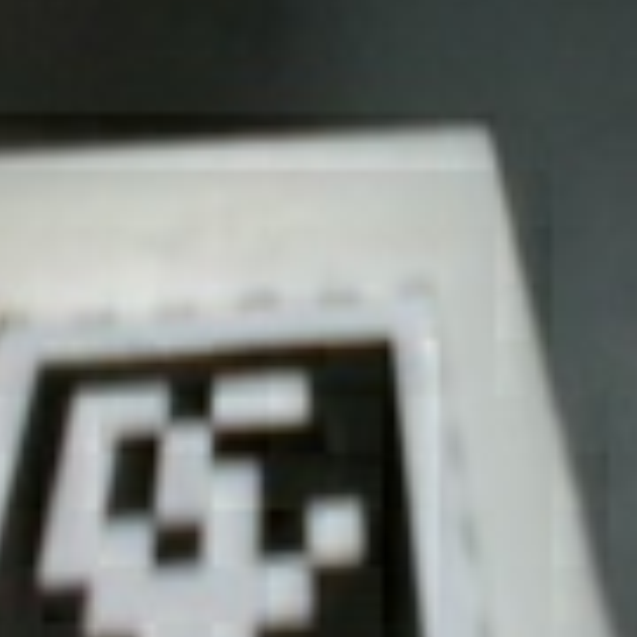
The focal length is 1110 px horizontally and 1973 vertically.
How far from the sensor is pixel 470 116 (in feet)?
0.449

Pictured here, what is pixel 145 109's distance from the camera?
13.6 centimetres

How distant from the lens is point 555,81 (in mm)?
136

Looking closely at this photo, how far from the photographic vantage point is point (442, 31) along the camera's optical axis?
5.28 inches

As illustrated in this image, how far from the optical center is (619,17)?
0.134 meters

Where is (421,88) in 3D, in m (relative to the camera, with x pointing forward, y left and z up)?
(0.136, -0.013, 0.016)

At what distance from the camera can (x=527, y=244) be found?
0.463 feet

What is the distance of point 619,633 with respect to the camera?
15.6cm

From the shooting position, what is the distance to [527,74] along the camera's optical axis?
0.445 ft

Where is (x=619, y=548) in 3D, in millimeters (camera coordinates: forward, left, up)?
(153, -41, -18)

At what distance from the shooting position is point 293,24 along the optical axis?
0.439 feet

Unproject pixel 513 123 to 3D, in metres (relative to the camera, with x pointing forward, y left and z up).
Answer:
(0.137, -0.024, 0.014)
